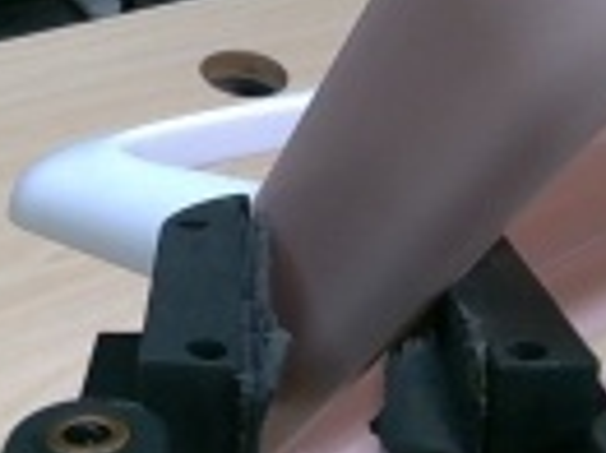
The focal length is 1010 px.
| depth order the point at column 104, row 117 vs the point at column 580, row 76 - farther | the point at column 104, row 117 |
| depth at the point at column 349, row 191 | 9 cm |
| depth to the point at column 76, row 127 | 50 cm |
| direct distance the point at column 76, row 127–the point at column 552, row 85 | 44 cm |
| greater camera distance (the point at column 53, row 279, the point at column 418, row 67) | the point at column 53, row 279 |
| sensor-to-point at column 552, row 85 distance | 8 cm |
